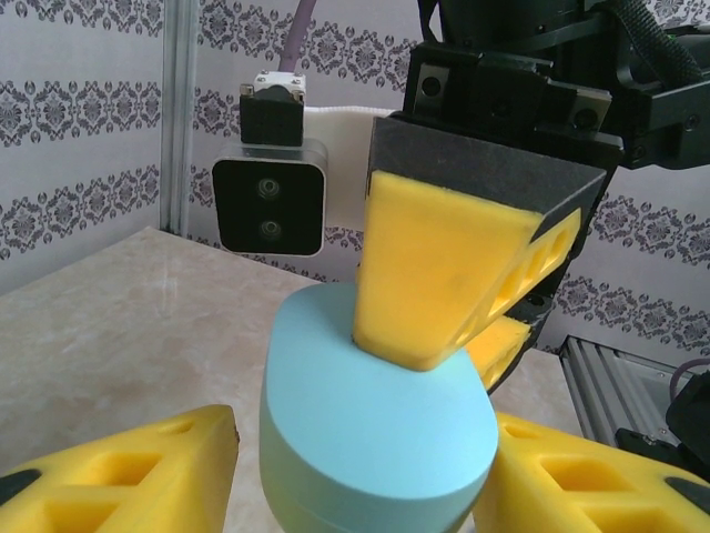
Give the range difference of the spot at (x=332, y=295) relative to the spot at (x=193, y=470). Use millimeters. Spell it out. twenty-seven millimetres
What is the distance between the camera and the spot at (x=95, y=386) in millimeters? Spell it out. four hundred twenty-five millimetres
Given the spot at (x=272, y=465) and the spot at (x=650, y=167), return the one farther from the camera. the spot at (x=650, y=167)
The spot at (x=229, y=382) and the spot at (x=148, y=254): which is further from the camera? the spot at (x=148, y=254)
